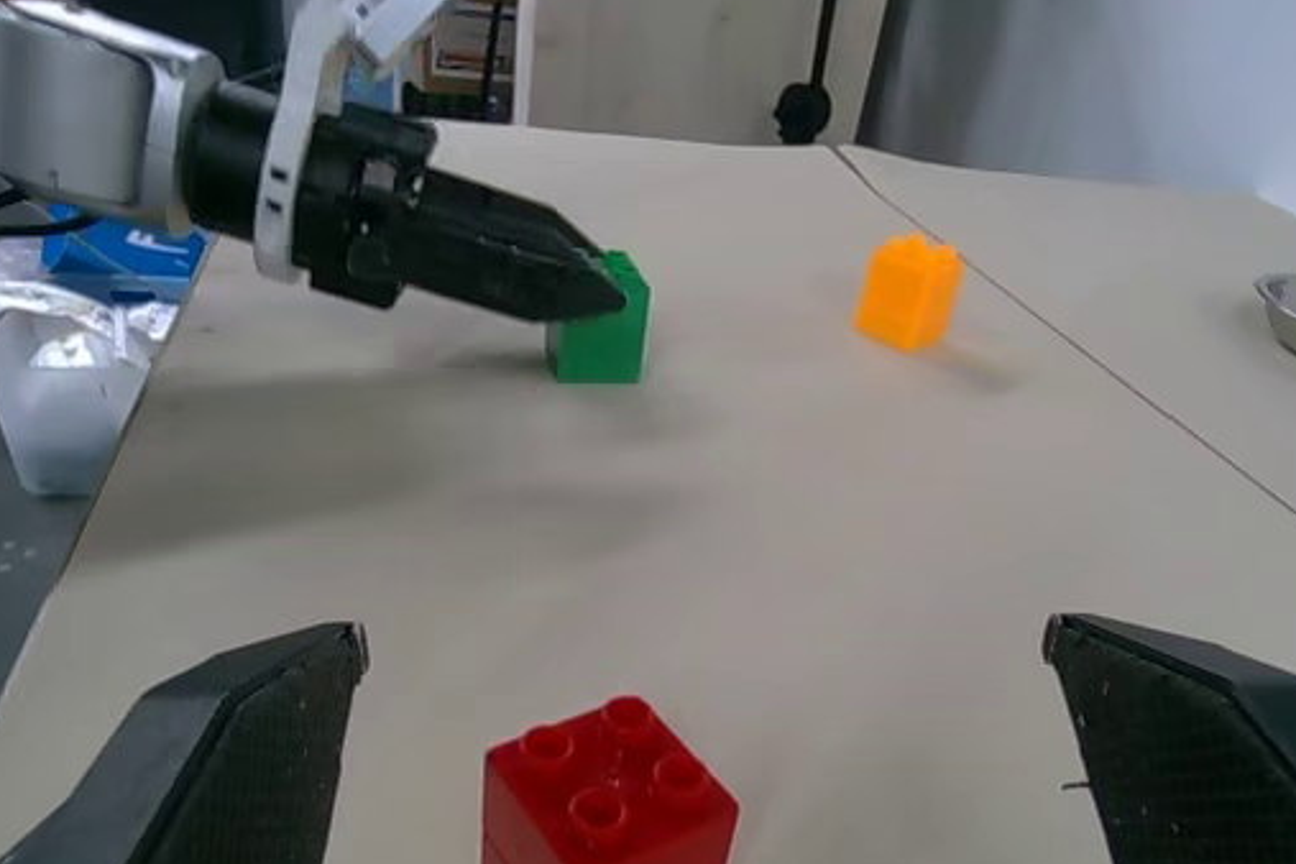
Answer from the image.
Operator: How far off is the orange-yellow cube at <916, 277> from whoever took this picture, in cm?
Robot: 43.9
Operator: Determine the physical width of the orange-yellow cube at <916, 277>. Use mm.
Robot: 39
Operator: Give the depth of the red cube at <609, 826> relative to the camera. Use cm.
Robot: 15.3
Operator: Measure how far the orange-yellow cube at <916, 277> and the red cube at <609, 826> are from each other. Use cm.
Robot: 35.1
